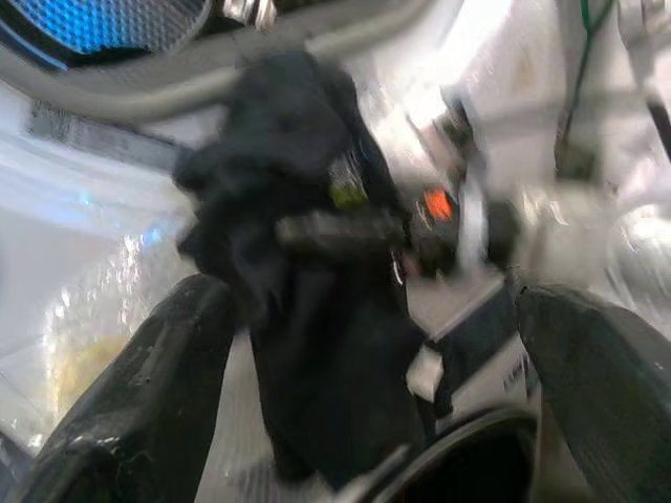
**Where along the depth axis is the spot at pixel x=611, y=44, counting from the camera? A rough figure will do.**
~436 mm

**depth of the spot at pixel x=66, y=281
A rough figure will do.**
~243 mm

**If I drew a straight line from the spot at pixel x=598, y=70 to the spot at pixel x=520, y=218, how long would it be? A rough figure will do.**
~345 mm

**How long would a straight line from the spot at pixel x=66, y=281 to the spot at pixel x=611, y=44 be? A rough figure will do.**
~534 mm

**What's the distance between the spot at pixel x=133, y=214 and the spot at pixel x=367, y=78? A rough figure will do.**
~205 mm

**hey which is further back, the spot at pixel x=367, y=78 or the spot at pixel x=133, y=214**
the spot at pixel x=367, y=78

